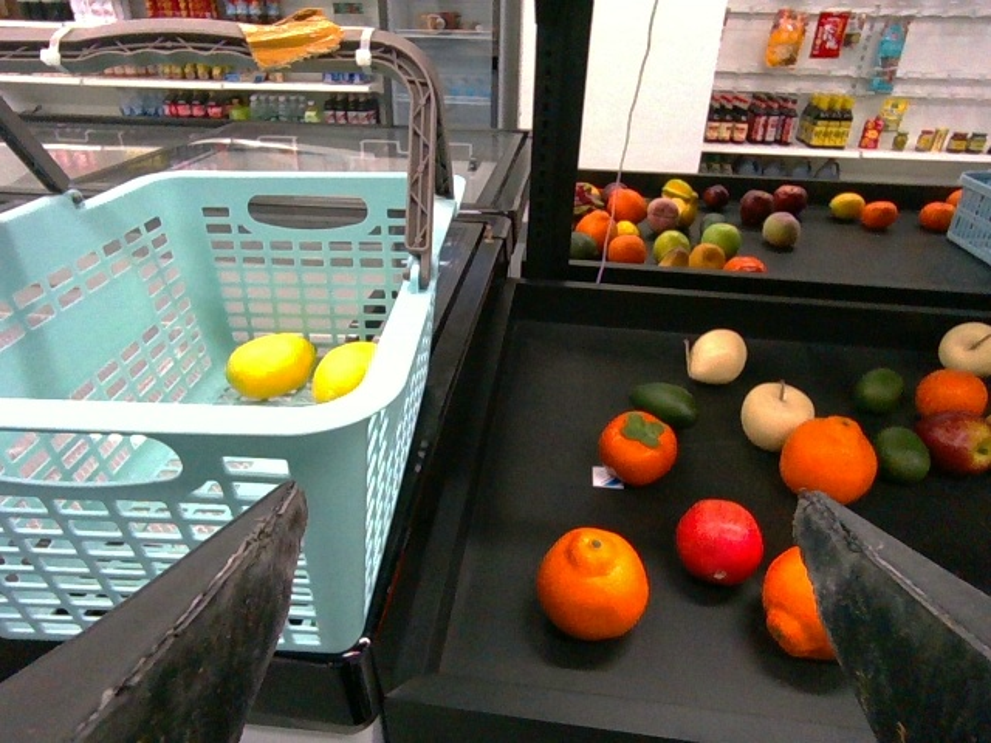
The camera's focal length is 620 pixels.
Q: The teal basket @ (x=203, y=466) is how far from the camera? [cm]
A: 24.0 cm
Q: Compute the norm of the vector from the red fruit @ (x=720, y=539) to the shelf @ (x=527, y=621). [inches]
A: 7.4 in
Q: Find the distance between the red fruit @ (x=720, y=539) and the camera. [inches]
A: 21.9 in
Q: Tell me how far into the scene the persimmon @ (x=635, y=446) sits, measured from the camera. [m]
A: 0.678 m
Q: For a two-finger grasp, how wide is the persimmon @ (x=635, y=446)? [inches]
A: 3.3 in
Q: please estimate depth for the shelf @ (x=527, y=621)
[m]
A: 0.542 m
